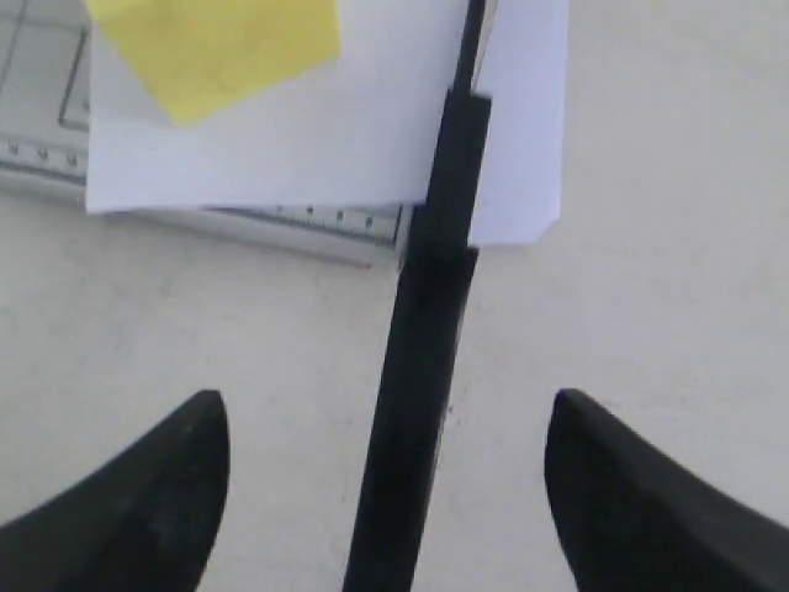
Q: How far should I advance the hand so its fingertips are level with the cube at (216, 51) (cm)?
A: 9.1 cm
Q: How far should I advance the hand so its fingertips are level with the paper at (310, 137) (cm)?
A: 10.6 cm
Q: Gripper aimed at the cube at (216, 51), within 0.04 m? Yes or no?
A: no
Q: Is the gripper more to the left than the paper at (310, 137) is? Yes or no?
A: no
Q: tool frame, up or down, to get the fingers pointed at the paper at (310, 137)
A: up
